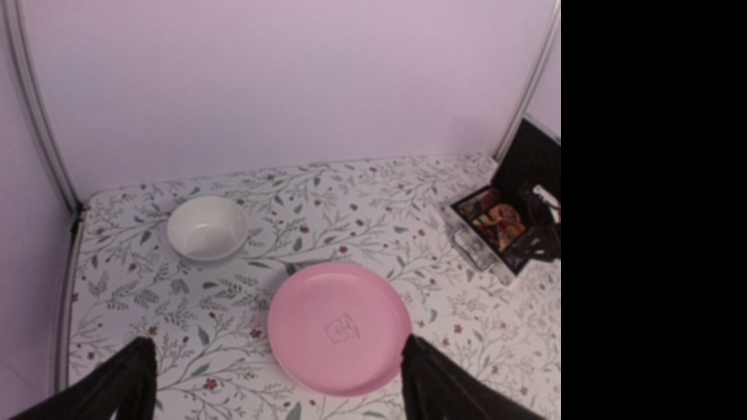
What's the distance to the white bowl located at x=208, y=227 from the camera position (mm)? 452
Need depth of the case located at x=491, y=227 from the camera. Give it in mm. 490
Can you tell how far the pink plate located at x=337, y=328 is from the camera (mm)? 374
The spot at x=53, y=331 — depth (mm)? 356
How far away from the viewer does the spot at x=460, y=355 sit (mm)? 349
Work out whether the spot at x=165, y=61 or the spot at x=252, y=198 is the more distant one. spot at x=252, y=198
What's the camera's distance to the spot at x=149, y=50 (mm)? 380
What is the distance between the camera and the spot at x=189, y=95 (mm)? 454
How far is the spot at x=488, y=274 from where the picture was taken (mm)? 456
